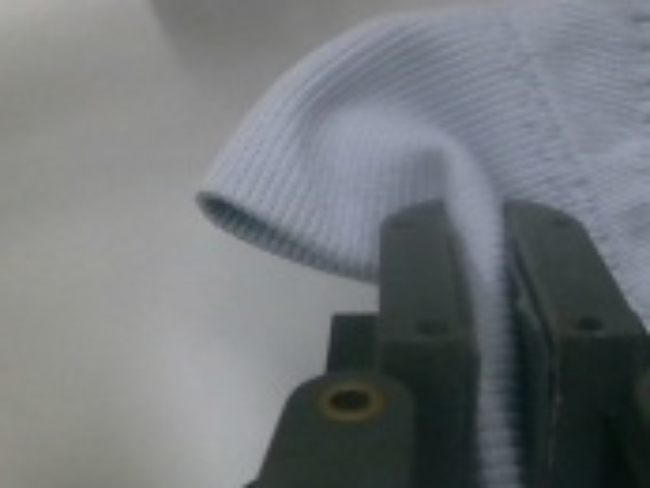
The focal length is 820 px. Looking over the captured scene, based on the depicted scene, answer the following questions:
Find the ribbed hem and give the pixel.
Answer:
(358, 167)

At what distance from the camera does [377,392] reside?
72 millimetres

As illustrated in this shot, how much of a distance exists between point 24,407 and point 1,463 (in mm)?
11

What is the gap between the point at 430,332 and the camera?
0.080 m

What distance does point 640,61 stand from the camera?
0.164 m

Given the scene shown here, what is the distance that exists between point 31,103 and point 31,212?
39 millimetres

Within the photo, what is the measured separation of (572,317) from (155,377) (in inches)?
4.09

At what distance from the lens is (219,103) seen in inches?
8.09

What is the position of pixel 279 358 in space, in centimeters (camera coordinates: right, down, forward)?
(-0.8, 2.2, 16.0)

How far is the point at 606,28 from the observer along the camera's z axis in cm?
16.5

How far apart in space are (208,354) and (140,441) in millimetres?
20

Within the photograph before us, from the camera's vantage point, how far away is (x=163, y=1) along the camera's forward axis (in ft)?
0.771

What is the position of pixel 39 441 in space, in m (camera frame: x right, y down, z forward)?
(-0.053, 0.037, 0.160)

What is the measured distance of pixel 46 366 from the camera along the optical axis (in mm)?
169

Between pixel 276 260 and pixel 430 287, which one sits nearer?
pixel 430 287

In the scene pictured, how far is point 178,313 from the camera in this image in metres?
0.171

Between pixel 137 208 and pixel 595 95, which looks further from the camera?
pixel 137 208

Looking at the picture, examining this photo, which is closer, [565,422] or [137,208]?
[565,422]
